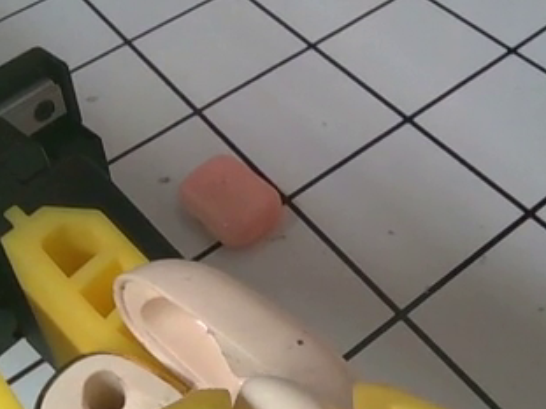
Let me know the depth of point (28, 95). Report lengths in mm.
165 millimetres
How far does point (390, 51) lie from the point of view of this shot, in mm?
490 millimetres
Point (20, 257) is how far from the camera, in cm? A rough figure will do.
14 centimetres
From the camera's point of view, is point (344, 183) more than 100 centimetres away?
no
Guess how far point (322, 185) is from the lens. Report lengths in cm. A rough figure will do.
42 centimetres
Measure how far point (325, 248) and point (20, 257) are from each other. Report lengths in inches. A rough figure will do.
11 inches
